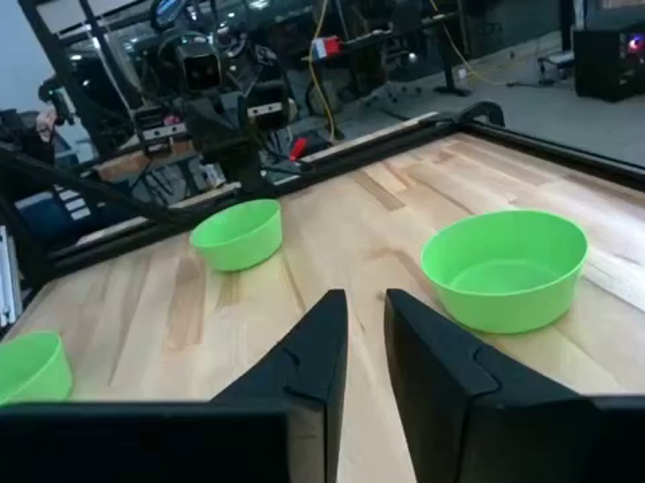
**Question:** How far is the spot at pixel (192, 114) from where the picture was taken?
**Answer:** about 51.5 cm

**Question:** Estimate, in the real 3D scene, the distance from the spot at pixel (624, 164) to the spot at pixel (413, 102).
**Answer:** about 419.2 cm

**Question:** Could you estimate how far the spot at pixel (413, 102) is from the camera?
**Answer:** about 437.6 cm

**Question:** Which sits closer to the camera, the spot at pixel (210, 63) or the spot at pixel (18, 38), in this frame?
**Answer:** the spot at pixel (210, 63)

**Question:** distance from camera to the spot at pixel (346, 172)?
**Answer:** about 73.1 cm

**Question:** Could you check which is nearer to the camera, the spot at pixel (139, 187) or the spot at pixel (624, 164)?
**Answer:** the spot at pixel (624, 164)

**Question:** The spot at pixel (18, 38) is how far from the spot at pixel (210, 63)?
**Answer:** about 210.7 cm

